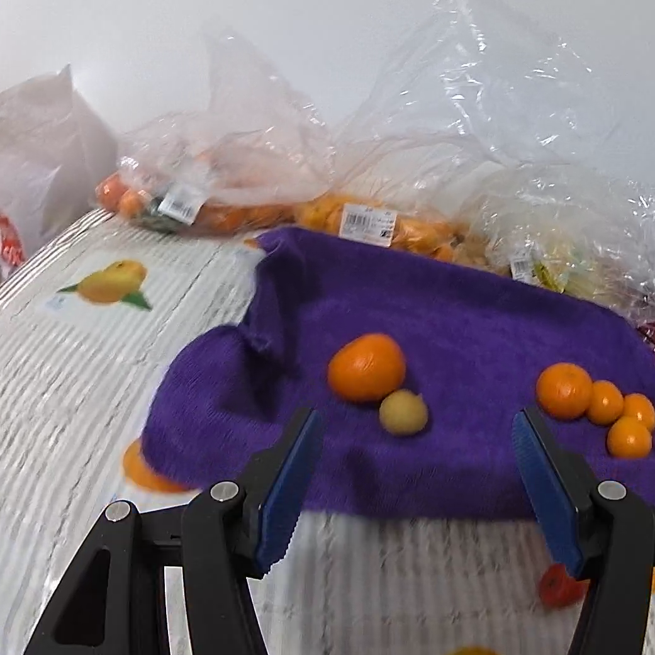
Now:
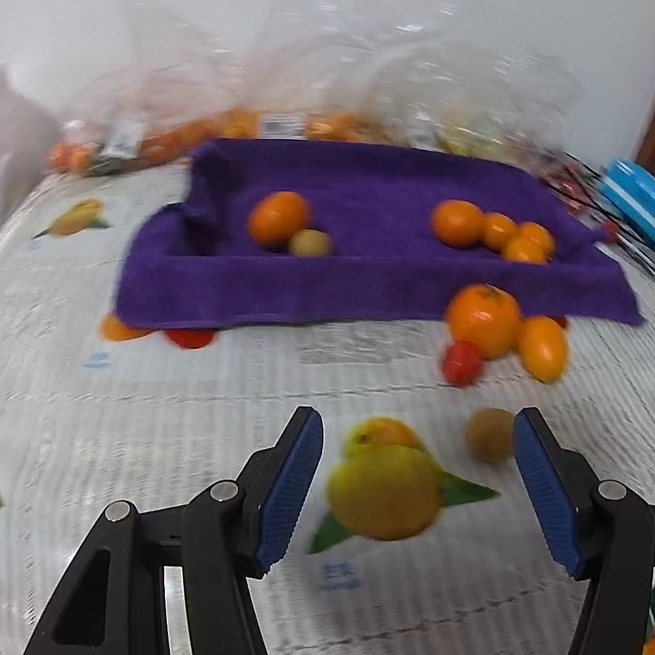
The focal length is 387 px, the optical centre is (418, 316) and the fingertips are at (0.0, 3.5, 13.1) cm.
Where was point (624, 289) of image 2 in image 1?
out of view
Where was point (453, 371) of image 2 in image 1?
[553, 599]
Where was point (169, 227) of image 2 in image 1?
[225, 359]
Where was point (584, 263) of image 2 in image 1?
out of view
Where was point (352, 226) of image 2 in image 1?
[445, 379]
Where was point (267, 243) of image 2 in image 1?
[349, 398]
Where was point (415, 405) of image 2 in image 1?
[508, 629]
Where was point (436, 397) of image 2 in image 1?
[531, 620]
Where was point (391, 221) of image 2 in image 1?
[489, 377]
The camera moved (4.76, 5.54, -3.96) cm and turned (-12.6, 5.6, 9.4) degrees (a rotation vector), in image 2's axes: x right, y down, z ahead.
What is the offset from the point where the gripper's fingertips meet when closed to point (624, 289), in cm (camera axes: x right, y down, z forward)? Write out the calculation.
Same point in image 1: out of view, so can't triangulate
Depth ≈ 29.3 cm
Right of the camera ≈ 17.4 cm
Down from the camera ≈ -2.3 cm
Offset = (right, down, depth) − fingertips = (17.4, -2.3, 29.3) − (0.0, 3.5, 13.1) = (17.4, -5.8, 16.2) cm
Would closing now pinch that exact spot? no
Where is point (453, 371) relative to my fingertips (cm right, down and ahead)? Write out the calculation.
Same point in image 1: (553, 599)
Lens distortion: too large to triangulate
Depth ≈ 20.2 cm
Right of the camera = (x − centre x) × depth / focal length = (453 − 418) × 20.2 / 387 = 1.8 cm
Down from the camera = (y − centre y) × depth / focal length = (371 − 316) × 20.2 / 387 = 2.9 cm
Offset = (right, down, depth) − fingertips = (1.8, 2.9, 20.2) − (0.0, 3.5, 13.1) = (1.8, -0.6, 7.1) cm
Would closing now pinch that exact spot? no
